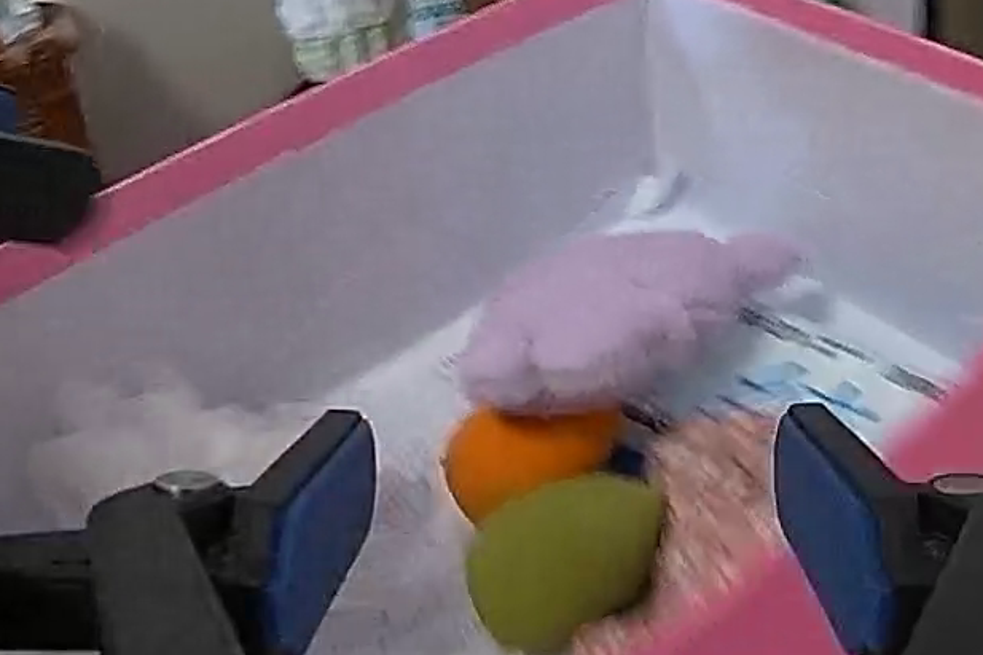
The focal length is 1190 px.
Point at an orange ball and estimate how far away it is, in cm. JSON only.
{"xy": [529, 458], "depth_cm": 31.4}
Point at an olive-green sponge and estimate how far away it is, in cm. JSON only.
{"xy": [558, 564], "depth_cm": 28.6}
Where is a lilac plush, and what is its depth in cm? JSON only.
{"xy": [630, 322], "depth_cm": 31.0}
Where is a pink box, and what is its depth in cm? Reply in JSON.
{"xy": [265, 230], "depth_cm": 35.0}
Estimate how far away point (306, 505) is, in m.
0.107
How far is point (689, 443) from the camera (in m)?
0.304
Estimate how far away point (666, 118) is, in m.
0.438
